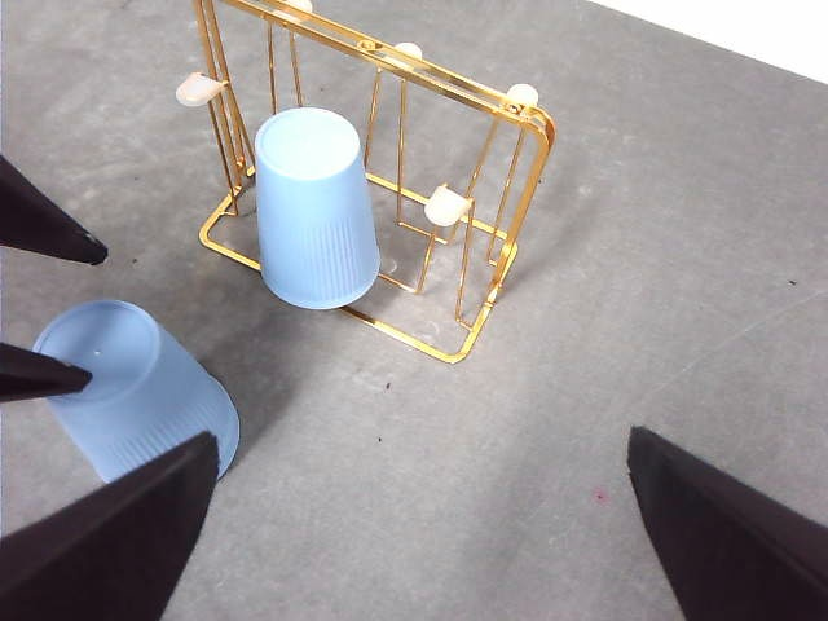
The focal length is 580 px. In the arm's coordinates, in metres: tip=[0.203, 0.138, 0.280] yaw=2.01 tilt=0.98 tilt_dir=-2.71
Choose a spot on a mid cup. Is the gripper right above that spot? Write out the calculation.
Mid cup: pixel (311, 214)
Spot straight below the gripper: (415, 619)
Gap right in the image ≈ -0.063 m
Gap up in the image ≈ 0.181 m
Image right, in the arm's axes = (cos(yaw), sin(yaw)) = (cos(2.01), sin(2.01)) = (-0.425, 0.905)
Image up, in the arm's axes = (-sin(yaw), cos(yaw)) = (-0.905, -0.425)
Move = gap right × image right + gap up × image up = -0.063 × (-0.425, 0.905) + 0.181 × (-0.905, -0.425) = (-0.137, -0.134) m
Target = tip + move = (0.203, 0.138) + (-0.137, -0.134) = (0.066, 0.004) m
Distance to move = √((-0.137)² + (-0.134)²) = 0.192 m
Lined up (within 0.02 m)? 0.192 ≥ 0.02, so no
